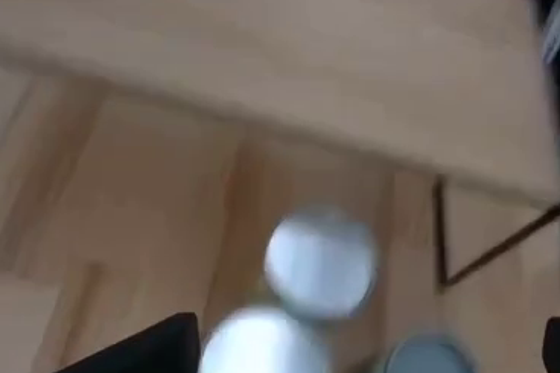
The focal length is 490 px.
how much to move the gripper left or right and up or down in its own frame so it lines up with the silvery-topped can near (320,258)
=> 2.1 cm to the left and 4.1 cm down
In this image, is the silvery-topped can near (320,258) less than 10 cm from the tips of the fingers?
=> no
